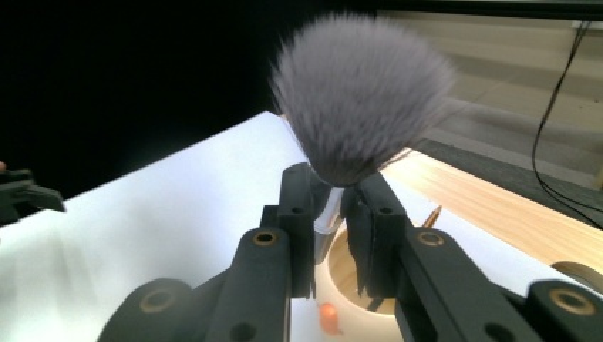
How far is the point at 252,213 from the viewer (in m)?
0.41

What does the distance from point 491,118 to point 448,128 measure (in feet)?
0.76

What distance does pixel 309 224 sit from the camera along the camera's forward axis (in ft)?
0.25

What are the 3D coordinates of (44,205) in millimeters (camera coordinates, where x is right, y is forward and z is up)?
(-273, 327, -38)

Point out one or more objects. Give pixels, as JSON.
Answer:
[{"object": "makeup brush", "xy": [363, 100]}]

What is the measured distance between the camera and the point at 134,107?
792 mm

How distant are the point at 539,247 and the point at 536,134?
142.5 cm

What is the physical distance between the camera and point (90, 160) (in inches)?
29.76

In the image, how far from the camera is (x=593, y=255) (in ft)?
1.03

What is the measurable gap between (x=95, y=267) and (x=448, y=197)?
45.4 cm

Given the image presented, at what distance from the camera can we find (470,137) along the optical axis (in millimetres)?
1579

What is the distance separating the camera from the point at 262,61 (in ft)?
3.42

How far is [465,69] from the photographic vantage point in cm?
133.4

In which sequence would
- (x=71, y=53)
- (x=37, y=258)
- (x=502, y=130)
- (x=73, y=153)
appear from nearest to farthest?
(x=37, y=258) < (x=71, y=53) < (x=73, y=153) < (x=502, y=130)

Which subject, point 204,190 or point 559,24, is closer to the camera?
point 204,190

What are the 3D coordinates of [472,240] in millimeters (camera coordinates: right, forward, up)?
(183, 326, -75)

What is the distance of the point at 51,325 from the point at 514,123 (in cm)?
189.1

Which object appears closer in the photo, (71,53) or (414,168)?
(414,168)
